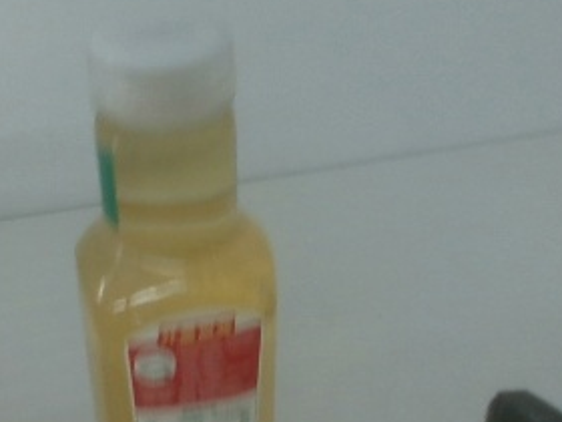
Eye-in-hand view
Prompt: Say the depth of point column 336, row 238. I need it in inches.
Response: Roughly 20.8 inches from the viewpoint.

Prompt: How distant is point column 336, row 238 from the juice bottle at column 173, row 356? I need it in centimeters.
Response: About 26.9 centimeters.

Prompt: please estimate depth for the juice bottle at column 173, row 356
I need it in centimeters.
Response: It's 26.8 centimeters away.

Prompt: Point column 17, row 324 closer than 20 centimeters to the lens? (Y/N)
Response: N.

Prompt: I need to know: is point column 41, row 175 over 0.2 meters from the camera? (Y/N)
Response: Y.

